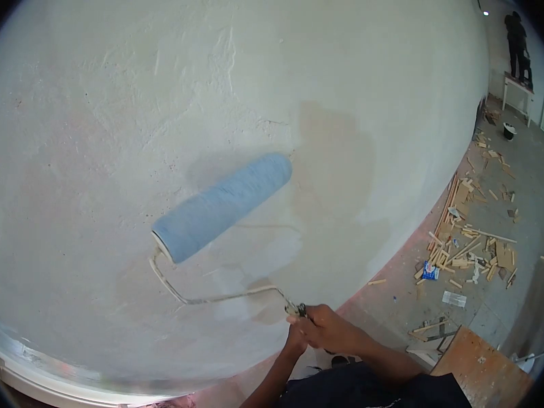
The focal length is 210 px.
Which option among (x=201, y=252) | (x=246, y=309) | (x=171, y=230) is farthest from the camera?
(x=246, y=309)

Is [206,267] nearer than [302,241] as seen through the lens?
Yes

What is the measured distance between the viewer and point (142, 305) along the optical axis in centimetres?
36.2

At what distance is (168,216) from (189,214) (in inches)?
0.95

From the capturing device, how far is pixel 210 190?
0.236 meters

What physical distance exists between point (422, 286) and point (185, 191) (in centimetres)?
165.7

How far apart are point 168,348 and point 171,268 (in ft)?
1.409

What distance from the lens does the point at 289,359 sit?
1.345ft

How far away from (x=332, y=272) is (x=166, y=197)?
0.699 m

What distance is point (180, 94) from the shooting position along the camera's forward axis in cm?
22.6

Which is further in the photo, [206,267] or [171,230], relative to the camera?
[206,267]

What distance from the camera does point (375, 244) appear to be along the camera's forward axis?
0.959 metres

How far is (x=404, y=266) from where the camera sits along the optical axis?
51.11 inches

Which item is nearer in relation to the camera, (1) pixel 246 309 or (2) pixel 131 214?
(2) pixel 131 214

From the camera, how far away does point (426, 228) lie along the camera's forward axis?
4.565 feet

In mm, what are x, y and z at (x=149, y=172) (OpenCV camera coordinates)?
(-173, -45, 256)

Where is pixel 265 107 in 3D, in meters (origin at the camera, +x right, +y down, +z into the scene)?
(-0.010, -0.151, 0.303)

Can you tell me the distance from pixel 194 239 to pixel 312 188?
30.9 centimetres

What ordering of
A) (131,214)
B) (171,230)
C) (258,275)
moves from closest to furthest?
(171,230) → (131,214) → (258,275)

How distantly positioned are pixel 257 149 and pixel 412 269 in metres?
1.558

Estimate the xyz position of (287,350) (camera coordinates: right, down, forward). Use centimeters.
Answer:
(4.1, 35.5, 41.5)

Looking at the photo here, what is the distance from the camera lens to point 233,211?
0.249m

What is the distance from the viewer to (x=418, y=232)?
141.2cm
